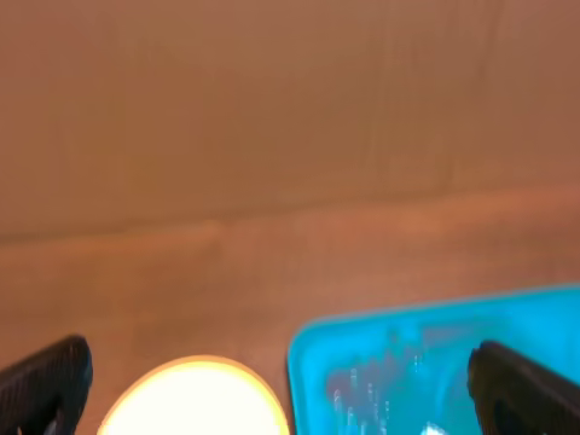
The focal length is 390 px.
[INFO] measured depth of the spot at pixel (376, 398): 16.0 in
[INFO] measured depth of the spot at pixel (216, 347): 17.9 in
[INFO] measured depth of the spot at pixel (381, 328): 18.2 in
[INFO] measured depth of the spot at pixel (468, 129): 22.5 in
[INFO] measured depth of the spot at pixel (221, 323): 18.8 in
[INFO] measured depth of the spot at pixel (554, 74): 20.7 in
